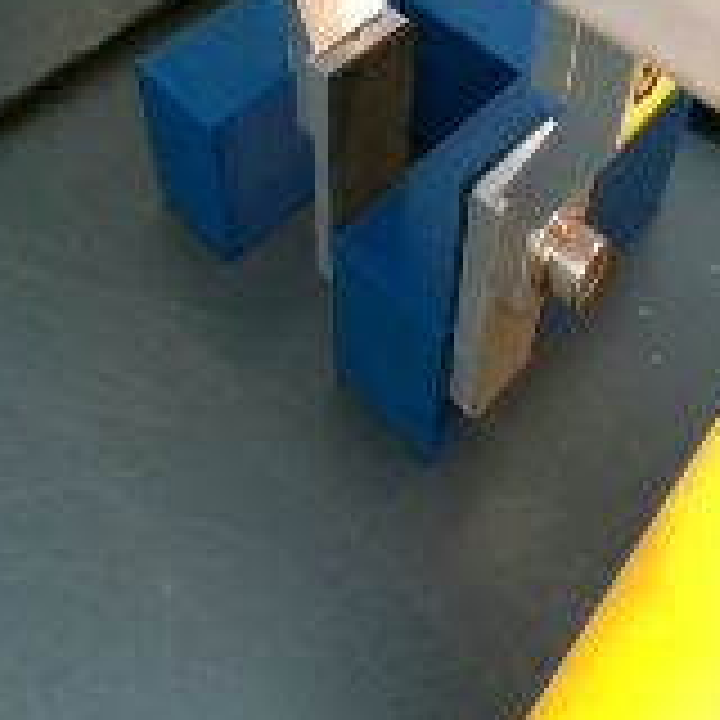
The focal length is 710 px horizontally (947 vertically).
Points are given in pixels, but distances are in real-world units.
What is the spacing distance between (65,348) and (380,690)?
0.099 metres

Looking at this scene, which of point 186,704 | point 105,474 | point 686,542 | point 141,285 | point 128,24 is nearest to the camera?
point 686,542

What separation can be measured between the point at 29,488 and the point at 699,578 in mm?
130

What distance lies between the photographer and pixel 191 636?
13.2cm

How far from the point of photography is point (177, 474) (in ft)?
0.496

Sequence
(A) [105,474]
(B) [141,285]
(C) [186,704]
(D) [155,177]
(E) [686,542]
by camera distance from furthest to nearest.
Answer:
(D) [155,177]
(B) [141,285]
(A) [105,474]
(C) [186,704]
(E) [686,542]

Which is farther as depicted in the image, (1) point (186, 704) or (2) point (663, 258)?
(2) point (663, 258)

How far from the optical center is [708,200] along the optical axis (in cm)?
20.0

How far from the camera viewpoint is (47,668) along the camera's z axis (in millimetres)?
128

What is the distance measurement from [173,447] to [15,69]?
11.5 centimetres

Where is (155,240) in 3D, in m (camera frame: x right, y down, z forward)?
(-0.054, -0.023, 0.191)

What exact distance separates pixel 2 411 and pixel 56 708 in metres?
0.059

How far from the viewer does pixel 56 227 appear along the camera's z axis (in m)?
0.194

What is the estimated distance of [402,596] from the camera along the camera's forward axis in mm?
136

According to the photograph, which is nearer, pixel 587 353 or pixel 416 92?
pixel 587 353

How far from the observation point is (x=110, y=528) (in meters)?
0.144

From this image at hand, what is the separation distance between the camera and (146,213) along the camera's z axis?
19.7cm

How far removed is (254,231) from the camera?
7.45 inches

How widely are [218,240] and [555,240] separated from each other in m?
0.098

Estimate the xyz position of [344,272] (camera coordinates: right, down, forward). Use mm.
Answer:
(-3, -14, 152)

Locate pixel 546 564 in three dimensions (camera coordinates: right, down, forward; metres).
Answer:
(0.038, 0.031, 0.139)

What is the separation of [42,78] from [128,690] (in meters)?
0.152
